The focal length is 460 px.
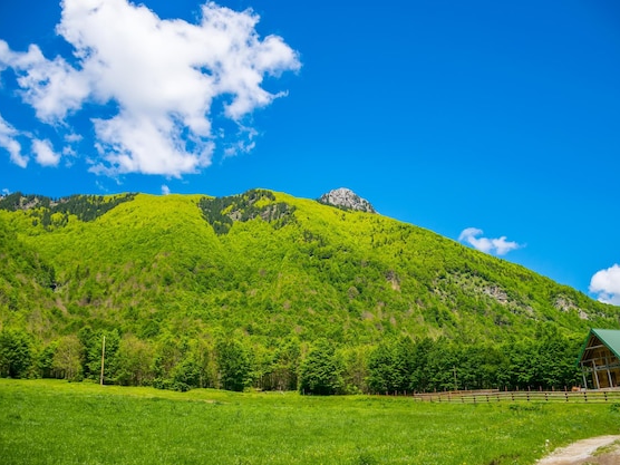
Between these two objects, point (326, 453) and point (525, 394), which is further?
point (525, 394)

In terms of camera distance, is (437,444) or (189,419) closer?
(437,444)

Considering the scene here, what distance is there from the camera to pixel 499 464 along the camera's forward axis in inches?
811

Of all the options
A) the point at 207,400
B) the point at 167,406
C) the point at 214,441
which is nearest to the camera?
the point at 214,441

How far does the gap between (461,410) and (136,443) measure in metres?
39.4

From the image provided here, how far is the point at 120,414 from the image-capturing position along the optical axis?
4016 centimetres

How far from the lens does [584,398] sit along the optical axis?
177 ft

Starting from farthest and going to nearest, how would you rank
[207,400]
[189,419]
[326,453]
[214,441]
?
[207,400], [189,419], [214,441], [326,453]

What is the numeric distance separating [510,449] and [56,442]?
2469 centimetres

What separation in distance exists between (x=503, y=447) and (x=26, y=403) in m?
39.1

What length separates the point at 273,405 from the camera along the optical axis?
65574 mm

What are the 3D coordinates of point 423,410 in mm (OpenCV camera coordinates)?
(14100, 22209, 56529)

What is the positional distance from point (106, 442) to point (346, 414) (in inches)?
1200

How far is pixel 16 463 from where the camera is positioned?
67.6 ft

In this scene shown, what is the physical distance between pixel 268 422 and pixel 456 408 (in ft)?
90.7

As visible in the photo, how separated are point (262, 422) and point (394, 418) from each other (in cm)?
1424

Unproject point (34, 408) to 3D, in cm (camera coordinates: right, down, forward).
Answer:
(-2271, 1453, 3826)

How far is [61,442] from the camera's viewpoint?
26.2 metres

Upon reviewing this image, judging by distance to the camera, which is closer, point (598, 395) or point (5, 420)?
point (5, 420)

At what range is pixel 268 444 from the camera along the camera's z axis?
95.8 ft

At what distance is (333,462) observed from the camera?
2216 cm

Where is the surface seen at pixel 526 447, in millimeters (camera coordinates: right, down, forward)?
(11396, 11309, 23733)

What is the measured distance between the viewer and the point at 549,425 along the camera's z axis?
3273 centimetres
